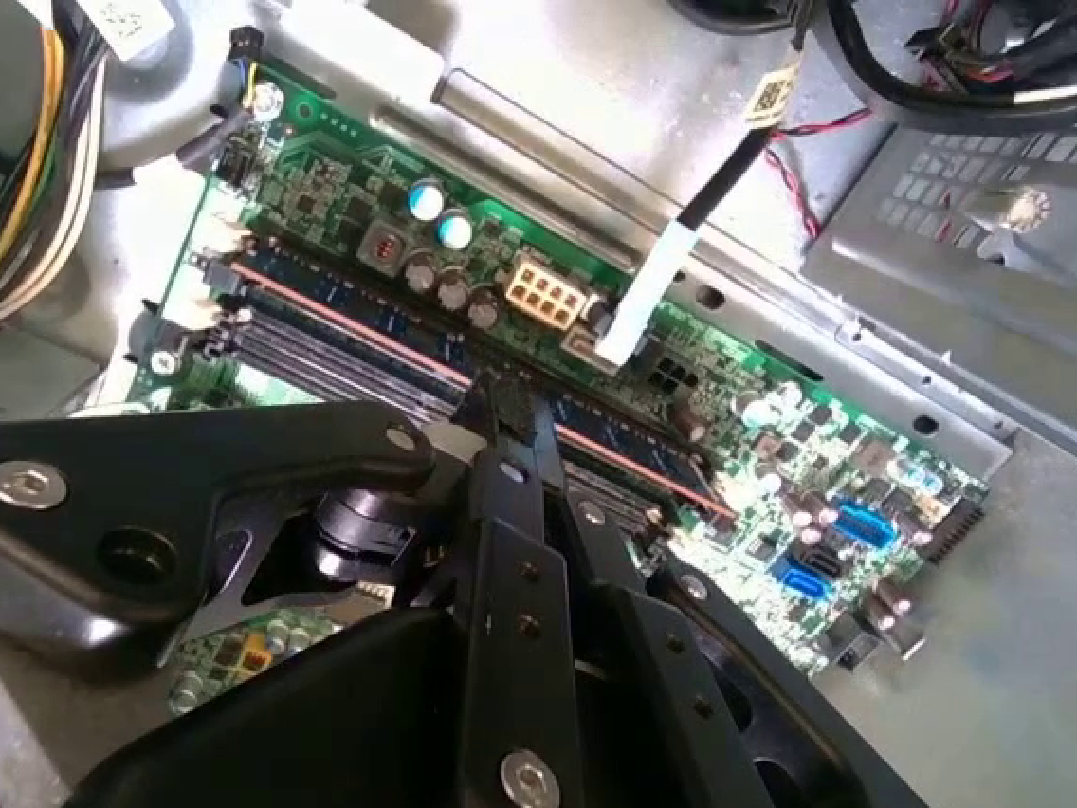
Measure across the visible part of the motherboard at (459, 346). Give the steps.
Physical size ≈ 24.1 cm
Edge pixels: (191, 225), (932, 561)
Apparent size = sqrt((932 - 191)^2 + (561 - 225)^2) = 814 px
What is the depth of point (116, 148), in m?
0.185
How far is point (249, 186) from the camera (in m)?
0.181
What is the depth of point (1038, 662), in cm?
20.1
